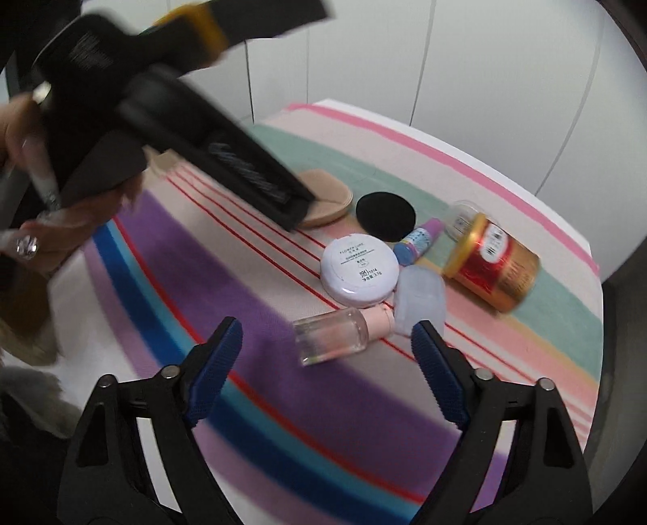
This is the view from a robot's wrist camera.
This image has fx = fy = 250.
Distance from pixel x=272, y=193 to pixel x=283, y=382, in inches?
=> The distance is about 4.3 inches.
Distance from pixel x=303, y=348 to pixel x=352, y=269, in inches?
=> The distance is about 2.4 inches.
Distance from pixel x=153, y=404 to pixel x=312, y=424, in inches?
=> The distance is about 3.9 inches.
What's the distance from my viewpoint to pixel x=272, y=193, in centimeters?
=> It's 10.1 centimeters away.
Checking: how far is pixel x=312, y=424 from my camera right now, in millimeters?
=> That's 121 millimeters.
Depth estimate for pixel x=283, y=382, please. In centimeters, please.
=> Approximately 13.6 centimeters.
